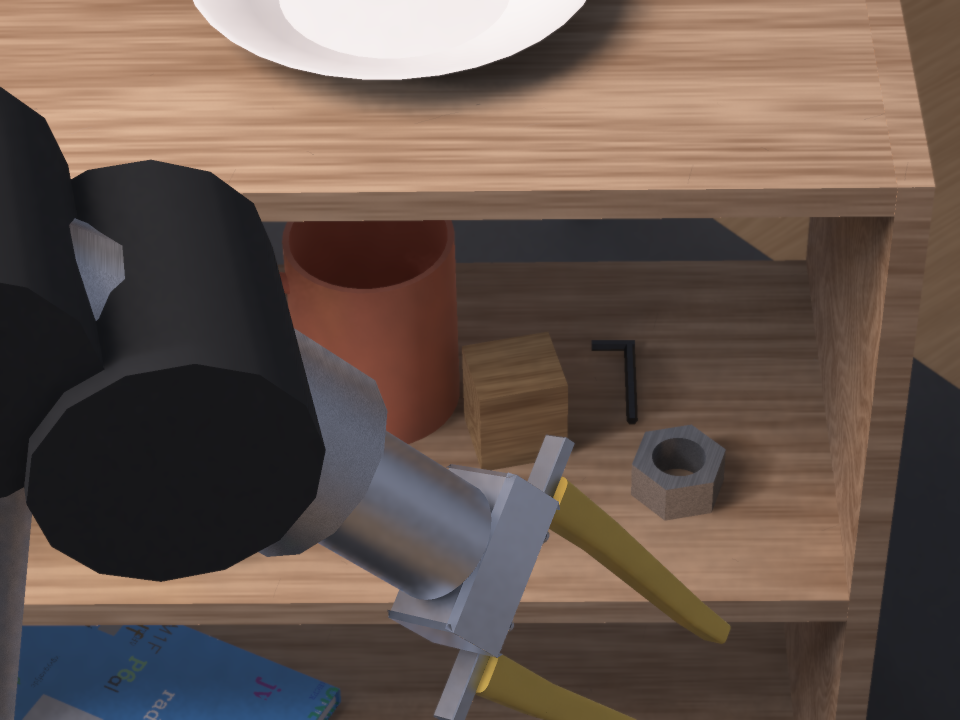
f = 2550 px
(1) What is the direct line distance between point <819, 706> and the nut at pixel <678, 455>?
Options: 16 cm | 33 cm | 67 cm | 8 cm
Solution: 16 cm
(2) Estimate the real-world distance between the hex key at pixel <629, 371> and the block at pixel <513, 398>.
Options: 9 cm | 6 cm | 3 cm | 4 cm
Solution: 9 cm
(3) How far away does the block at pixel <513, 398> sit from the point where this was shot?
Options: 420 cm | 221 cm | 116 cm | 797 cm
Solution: 116 cm
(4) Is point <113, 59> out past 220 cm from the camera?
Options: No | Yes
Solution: No
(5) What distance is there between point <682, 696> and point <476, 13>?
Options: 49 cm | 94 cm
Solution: 49 cm
